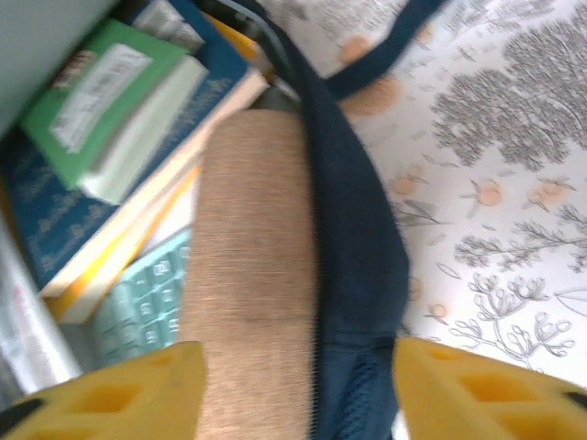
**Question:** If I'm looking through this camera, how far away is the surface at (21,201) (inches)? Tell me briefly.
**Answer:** The z-distance from the camera to the surface at (21,201) is 9.2 in.

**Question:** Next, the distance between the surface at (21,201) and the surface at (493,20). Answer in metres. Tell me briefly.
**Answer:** The Euclidean distance from the surface at (21,201) to the surface at (493,20) measures 0.325 m.

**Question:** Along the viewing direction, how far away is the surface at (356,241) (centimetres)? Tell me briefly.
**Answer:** From the lens, the surface at (356,241) is about 15.9 cm away.

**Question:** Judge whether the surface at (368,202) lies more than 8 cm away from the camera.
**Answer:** yes

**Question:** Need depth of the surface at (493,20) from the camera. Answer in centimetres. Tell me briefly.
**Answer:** The estimated depth of the surface at (493,20) from the camera is 21.9 cm.

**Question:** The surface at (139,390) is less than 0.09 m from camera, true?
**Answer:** yes

